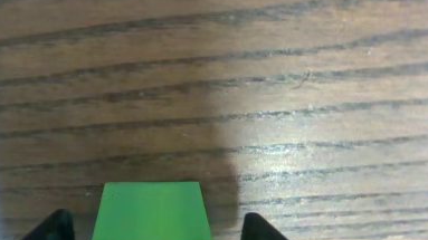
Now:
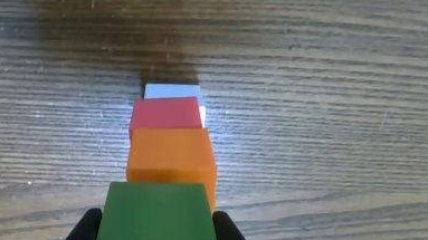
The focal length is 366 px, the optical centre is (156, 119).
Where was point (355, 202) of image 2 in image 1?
out of view
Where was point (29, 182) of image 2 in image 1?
out of view
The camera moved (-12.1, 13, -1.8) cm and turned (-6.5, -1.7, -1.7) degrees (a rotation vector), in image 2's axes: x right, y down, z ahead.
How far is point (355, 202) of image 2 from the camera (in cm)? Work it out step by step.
Match in image 1: out of view, so can't triangulate
Estimated depth ≈ 20.1 cm
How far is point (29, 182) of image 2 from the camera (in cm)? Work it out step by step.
Match in image 1: out of view, so can't triangulate
Estimated depth ≈ 19.9 cm
